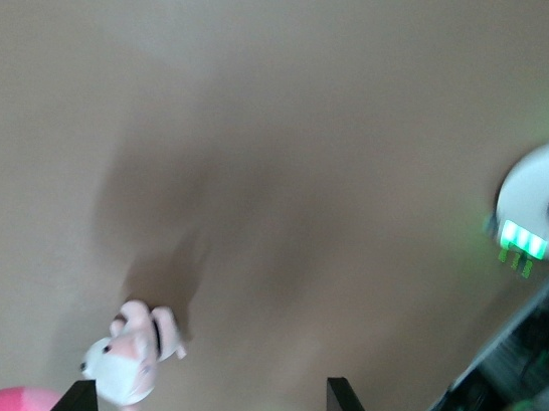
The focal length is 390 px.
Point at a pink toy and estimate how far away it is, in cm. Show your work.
Position in the image: (145, 337)
Edges: (103, 397), (169, 309)
Apparent span = √((169 − 103)² + (397 − 309)²) = 110 px
Actual span ≈ 18.4 cm
Depth = focal length × actual span / apparent span = 390 × 18.4 / 110 = 65.2 cm
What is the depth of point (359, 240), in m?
0.68
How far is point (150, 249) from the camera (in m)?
0.66
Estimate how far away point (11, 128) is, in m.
0.55
